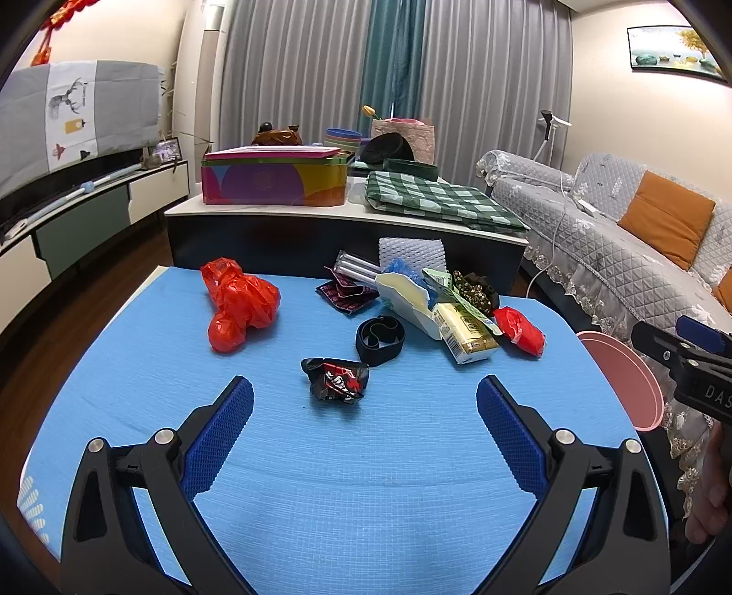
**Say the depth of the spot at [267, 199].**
0.39m

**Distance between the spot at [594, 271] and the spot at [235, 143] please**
2.44m

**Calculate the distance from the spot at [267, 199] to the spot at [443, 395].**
0.36m

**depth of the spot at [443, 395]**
0.26m

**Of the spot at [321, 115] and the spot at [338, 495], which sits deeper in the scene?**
the spot at [321, 115]

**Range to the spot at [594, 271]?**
0.70m

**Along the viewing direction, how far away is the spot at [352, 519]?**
0.15m

